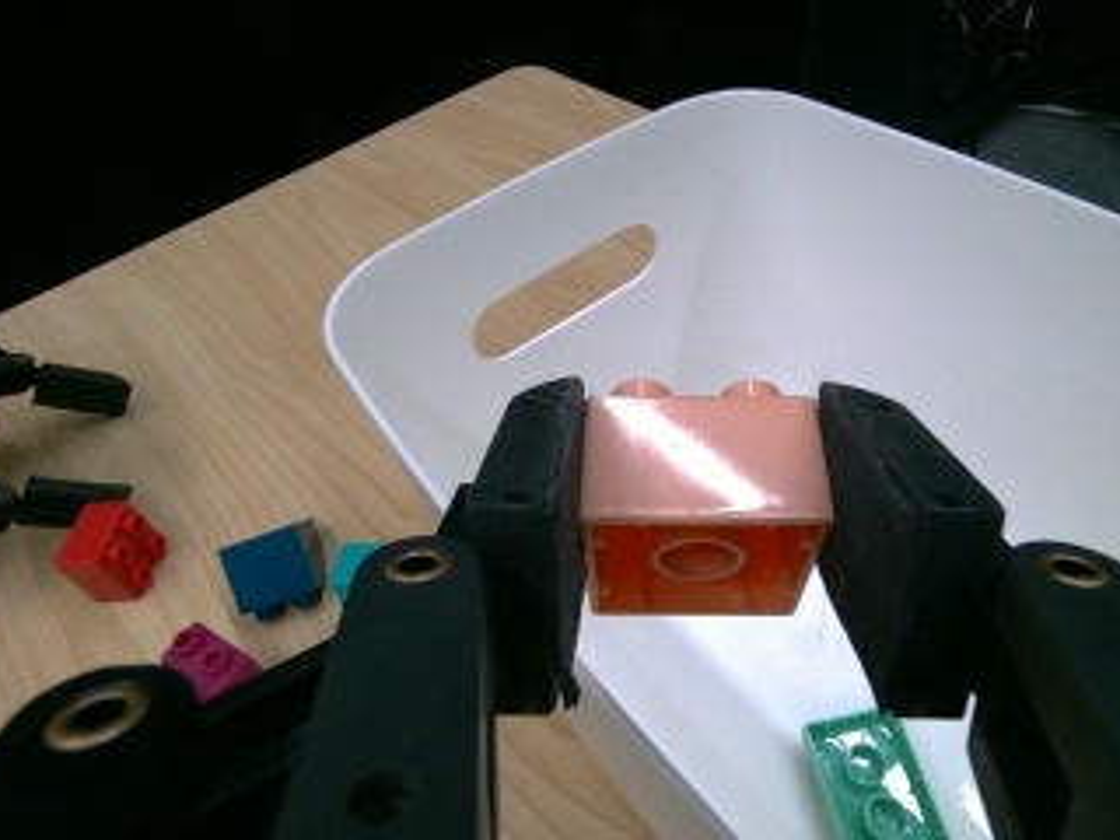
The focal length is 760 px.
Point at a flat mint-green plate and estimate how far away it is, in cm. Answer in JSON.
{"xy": [869, 775], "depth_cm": 24.1}
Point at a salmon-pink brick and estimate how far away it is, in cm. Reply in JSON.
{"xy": [705, 502], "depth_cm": 9.6}
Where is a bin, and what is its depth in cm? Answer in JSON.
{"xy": [1023, 316], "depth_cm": 23.7}
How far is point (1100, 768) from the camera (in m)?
0.05
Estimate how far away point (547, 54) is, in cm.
107.3
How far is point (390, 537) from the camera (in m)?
0.34
